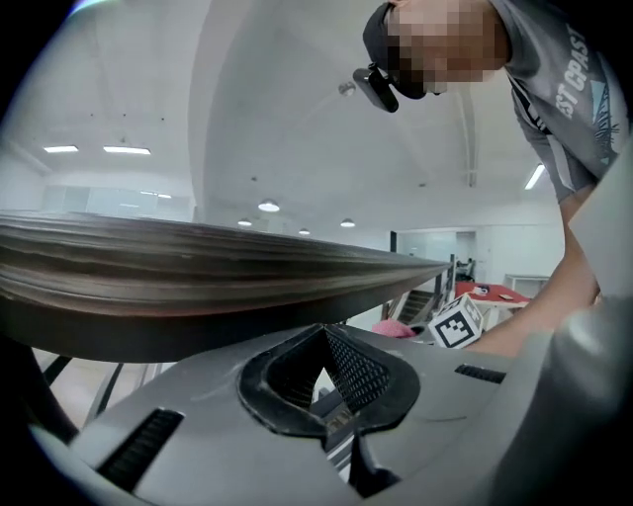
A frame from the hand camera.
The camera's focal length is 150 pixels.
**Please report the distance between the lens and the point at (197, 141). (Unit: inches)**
47.0 in

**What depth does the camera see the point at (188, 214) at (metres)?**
3.344 m

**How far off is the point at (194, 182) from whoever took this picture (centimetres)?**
214.8 cm

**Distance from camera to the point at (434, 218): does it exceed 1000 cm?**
no

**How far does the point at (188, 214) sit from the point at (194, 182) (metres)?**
1.831 m

